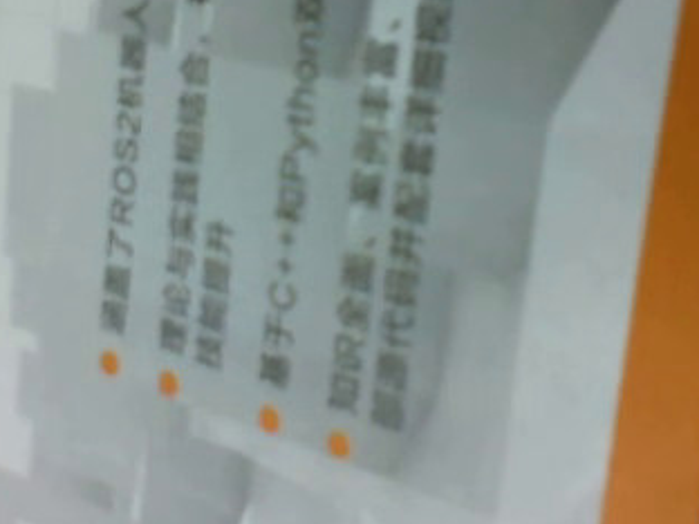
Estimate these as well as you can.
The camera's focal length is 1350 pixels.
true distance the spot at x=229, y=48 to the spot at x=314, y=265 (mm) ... 22
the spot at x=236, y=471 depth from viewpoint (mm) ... 132
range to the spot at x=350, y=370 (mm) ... 125
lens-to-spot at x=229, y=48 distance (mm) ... 126
